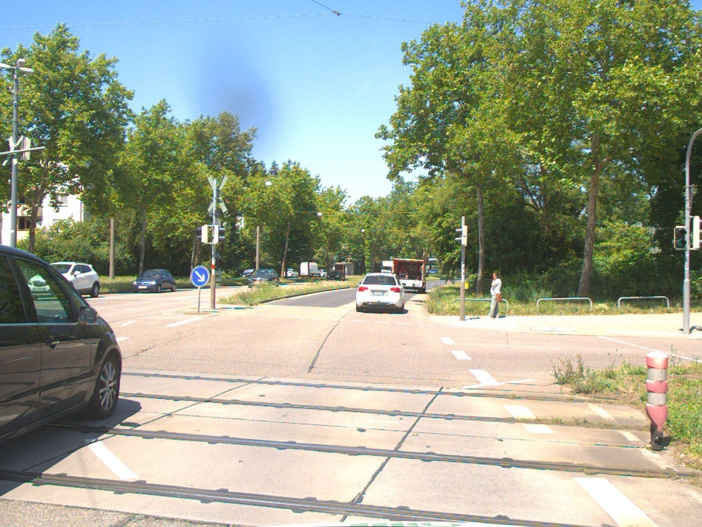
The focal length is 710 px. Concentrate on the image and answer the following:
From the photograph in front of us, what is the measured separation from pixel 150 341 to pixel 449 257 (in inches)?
1573

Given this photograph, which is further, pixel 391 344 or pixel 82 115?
pixel 82 115

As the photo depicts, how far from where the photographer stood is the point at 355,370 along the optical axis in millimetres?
10962

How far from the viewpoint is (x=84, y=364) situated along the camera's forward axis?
663 centimetres

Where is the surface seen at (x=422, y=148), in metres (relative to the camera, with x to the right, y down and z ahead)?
(3.48, -5.30, 34.24)

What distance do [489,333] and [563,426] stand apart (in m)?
11.5

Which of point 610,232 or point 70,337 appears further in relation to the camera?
point 610,232

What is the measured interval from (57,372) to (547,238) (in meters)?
40.0

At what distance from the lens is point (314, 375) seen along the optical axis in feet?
34.0

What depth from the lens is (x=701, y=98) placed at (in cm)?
2394

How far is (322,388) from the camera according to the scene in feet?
30.2

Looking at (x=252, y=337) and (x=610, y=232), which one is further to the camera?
(x=610, y=232)

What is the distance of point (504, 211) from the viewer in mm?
41557

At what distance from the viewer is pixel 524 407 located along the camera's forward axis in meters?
8.08

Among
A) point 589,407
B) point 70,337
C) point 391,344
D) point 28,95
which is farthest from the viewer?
point 28,95

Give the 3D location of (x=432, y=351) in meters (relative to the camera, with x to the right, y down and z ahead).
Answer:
(1.58, 1.63, 13.69)

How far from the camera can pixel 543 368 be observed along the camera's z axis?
11.5 meters

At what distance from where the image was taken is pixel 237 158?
69.1 meters

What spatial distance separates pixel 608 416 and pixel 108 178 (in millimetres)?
38824

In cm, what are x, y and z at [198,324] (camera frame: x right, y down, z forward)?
(-391, 149, 1824)

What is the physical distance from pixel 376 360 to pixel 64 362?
6.64m

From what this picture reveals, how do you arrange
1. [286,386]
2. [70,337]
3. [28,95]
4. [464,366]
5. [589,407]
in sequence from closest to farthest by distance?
[70,337] → [589,407] → [286,386] → [464,366] → [28,95]

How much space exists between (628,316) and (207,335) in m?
14.4
